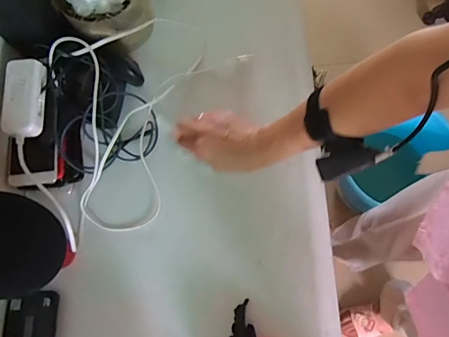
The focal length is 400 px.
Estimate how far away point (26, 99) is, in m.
0.52
